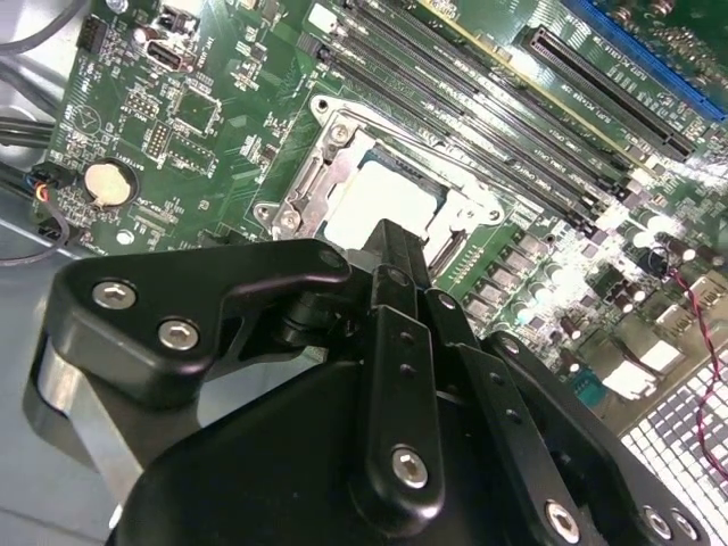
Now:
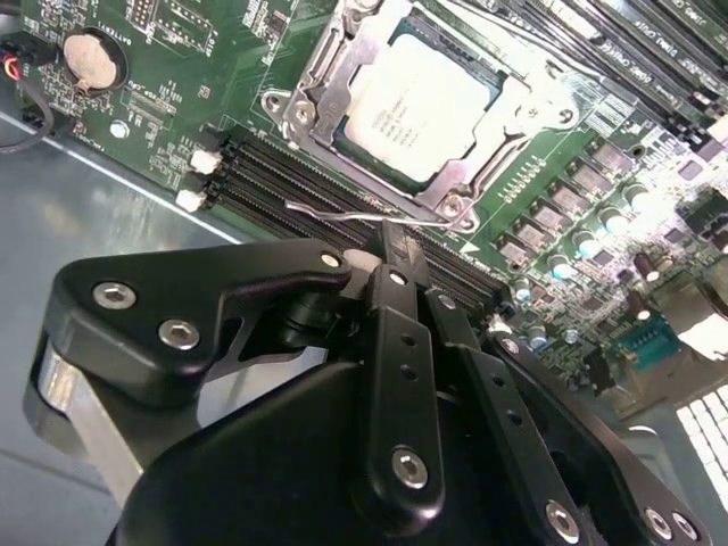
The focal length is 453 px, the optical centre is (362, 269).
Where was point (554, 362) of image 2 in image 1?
hidden
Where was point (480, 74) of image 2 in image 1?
[428, 187]
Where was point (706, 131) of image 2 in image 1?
[595, 223]
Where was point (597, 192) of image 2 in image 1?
[525, 271]
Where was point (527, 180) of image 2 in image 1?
[470, 264]
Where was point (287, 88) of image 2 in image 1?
[275, 200]
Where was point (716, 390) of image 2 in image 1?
[638, 425]
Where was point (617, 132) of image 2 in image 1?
[533, 225]
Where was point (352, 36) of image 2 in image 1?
[329, 163]
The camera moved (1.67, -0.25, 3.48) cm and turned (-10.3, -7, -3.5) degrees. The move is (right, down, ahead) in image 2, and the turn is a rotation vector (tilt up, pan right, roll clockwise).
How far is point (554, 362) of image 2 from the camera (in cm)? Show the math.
In image 1: hidden, so can't triangulate
Depth by eye ≈ 24.2 cm
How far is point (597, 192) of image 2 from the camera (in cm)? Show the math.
In image 1: (525, 271)
Lens distortion: small
Corrected for the turn = (525, 271) rotated by (10.3, 7, 3.5) degrees = (596, 199)
Shift in y = 199 - 192 = 7 px, too small to triangulate
Depth by eye ≈ 18.3 cm
